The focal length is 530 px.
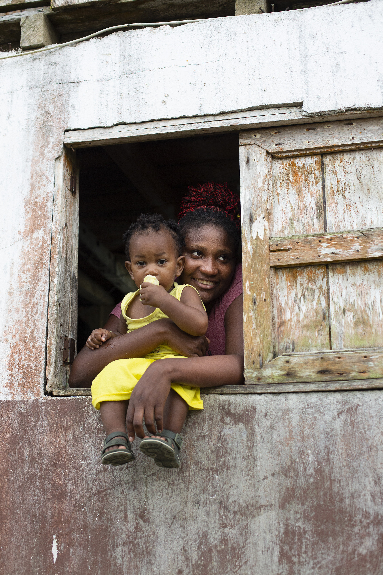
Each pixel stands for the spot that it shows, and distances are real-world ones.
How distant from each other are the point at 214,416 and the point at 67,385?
36.5 inches

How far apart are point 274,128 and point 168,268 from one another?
1031 millimetres

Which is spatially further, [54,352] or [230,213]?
[230,213]

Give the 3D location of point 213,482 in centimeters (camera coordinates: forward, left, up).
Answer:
(267, -11, -98)

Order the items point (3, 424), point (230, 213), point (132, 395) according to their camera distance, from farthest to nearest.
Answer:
point (230, 213), point (3, 424), point (132, 395)

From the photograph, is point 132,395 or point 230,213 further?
point 230,213

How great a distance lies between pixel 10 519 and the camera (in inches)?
110

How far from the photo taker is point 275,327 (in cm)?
290

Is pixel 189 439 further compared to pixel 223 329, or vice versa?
pixel 223 329

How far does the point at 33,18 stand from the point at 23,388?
2.41 meters

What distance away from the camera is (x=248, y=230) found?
300 centimetres

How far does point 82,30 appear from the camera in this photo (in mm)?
3613

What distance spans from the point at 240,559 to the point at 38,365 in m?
1.47

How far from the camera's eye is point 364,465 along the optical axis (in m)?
2.57

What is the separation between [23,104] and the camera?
3393 millimetres

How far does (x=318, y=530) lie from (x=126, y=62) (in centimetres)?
285

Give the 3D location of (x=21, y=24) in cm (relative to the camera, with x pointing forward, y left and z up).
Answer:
(355, 114, 175)

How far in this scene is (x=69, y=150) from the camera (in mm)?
3359

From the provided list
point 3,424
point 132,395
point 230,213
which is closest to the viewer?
point 132,395

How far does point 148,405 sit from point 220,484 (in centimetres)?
61

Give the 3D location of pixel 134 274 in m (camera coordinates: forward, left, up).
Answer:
(3.07, 0.33, 0.07)

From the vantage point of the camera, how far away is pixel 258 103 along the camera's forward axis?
10.1ft

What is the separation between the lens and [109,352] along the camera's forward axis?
113 inches
